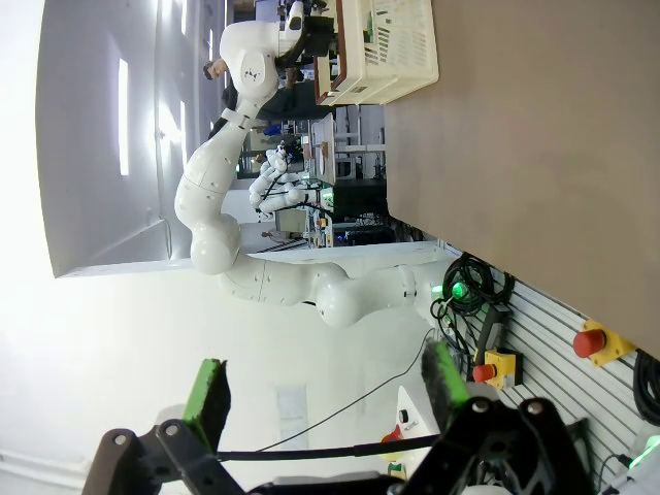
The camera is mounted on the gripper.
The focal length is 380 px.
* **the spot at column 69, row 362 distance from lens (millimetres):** 1072
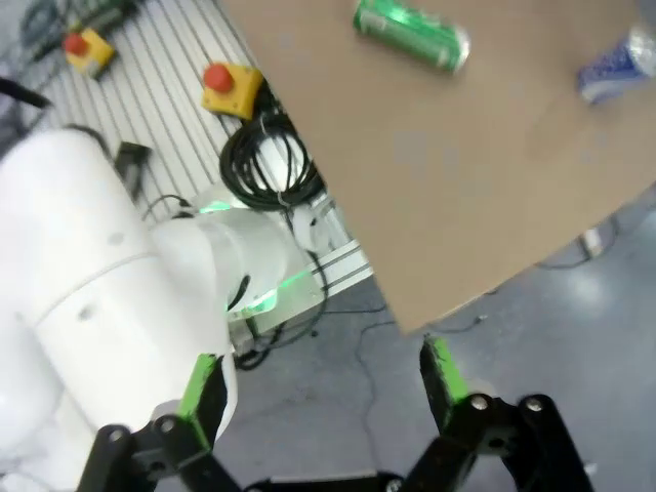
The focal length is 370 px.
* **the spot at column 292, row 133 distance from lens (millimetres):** 509
